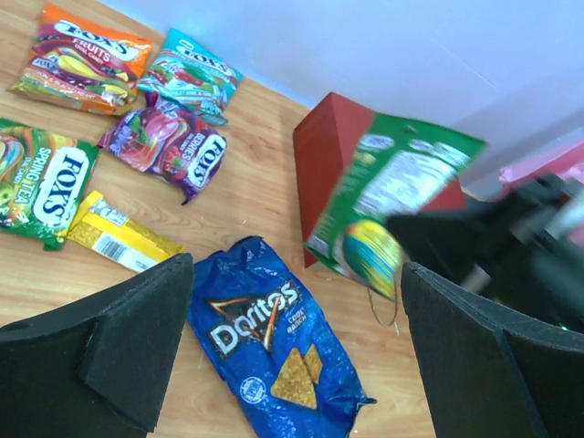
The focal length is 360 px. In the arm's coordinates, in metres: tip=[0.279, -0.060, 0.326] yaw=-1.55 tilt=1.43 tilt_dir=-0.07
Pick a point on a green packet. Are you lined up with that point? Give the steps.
Green packet: pixel (46, 166)
Where the gripper would land if lowered vertically: (140, 362)
Offset right in the image ≈ -0.147 m
Offset up in the image ≈ 0.180 m
Image right, in the arm's axes = (cos(yaw), sin(yaw)) = (cos(-1.55), sin(-1.55)) = (0.021, -1.000)
Image up, in the arm's axes = (-sin(yaw), cos(yaw)) = (1.000, 0.021)
Move = offset right × image right + offset up × image up = -0.147 × (0.021, -1.000) + 0.180 × (1.000, 0.021) = (0.177, 0.151) m
Target = tip + move = (0.279, -0.060) + (0.177, 0.151) = (0.456, 0.091) m
Distance to move = √(0.177² + 0.151²) = 0.233 m
Lined up (within 0.02 m)? 0.233 ≥ 0.02, so no
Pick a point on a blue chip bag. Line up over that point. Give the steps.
Blue chip bag: pixel (266, 337)
Where the gripper would land if lowered vertically: (140, 362)
Offset right in the image ≈ 0.140 m
Offset up in the image ≈ 0.042 m
Image right, in the arm's axes = (cos(yaw), sin(yaw)) = (cos(-1.55), sin(-1.55)) = (0.021, -1.000)
Image up, in the arm's axes = (-sin(yaw), cos(yaw)) = (1.000, 0.021)
Move = offset right × image right + offset up × image up = 0.140 × (0.021, -1.000) + 0.042 × (1.000, 0.021) = (0.045, -0.139) m
Target = tip + move = (0.279, -0.060) + (0.045, -0.139) = (0.324, -0.199) m
Distance to move = √(0.045² + (-0.139)²) = 0.146 m
Lined up before moving (within 0.02 m)? 0.146 ≥ 0.02, so no
